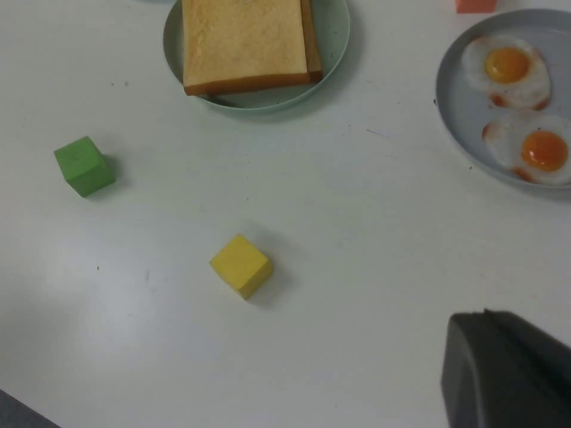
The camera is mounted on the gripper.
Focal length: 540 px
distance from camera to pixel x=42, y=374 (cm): 44.3
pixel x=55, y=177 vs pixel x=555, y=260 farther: pixel x=55, y=177
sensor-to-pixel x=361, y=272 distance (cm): 45.6
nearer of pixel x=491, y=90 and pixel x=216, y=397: pixel x=216, y=397
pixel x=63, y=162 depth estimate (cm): 48.0
